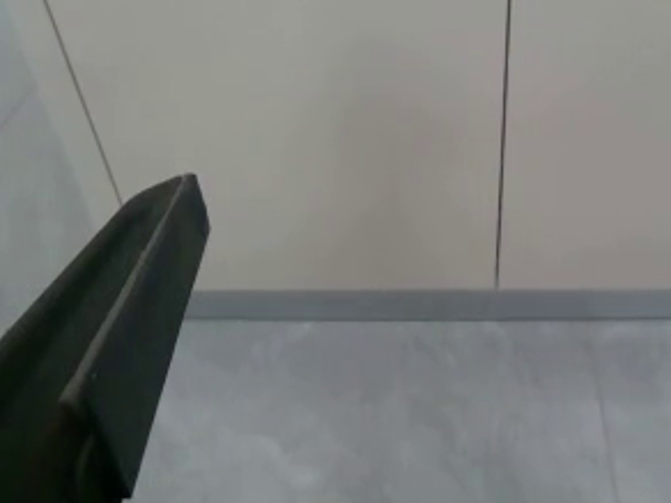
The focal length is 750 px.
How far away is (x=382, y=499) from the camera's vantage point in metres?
0.835

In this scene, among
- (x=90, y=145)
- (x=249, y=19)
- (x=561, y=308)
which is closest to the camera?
(x=249, y=19)

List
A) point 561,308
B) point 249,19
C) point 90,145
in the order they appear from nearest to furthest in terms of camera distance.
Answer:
1. point 249,19
2. point 90,145
3. point 561,308

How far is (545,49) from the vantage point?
25.77 inches

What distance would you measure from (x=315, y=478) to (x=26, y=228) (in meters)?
0.407

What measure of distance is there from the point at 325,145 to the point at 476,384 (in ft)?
1.226

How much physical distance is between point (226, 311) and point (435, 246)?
34.4cm

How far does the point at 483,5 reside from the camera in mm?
635

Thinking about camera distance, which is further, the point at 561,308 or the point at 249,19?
the point at 561,308

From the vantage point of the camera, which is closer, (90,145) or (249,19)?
(249,19)

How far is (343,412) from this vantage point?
3.052 feet

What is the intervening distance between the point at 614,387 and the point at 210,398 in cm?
50.8

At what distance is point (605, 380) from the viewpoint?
2.982 feet

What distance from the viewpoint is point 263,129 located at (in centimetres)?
76.0

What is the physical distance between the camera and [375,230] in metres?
0.838

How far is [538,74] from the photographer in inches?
26.54

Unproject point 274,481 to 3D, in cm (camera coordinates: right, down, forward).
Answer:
(-6.6, 26.0, 87.3)

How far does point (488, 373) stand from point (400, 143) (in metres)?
0.351

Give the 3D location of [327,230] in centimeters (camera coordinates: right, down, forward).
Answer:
(-0.6, -2.4, 84.7)

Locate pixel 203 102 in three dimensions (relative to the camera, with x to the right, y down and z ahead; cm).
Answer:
(-12.5, -14.6, 74.4)

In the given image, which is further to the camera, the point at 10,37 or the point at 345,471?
the point at 345,471

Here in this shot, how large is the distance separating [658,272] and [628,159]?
6.95 inches

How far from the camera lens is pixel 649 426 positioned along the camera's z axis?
0.849 metres
